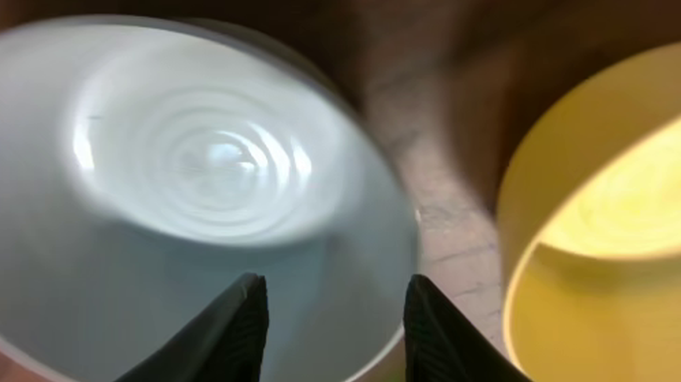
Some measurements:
| gripper advance to level with the yellow bowl at x=648, y=218 | 2.1 inches |
| lateral correction for the yellow bowl at x=648, y=218 | Right by 4.2 inches |
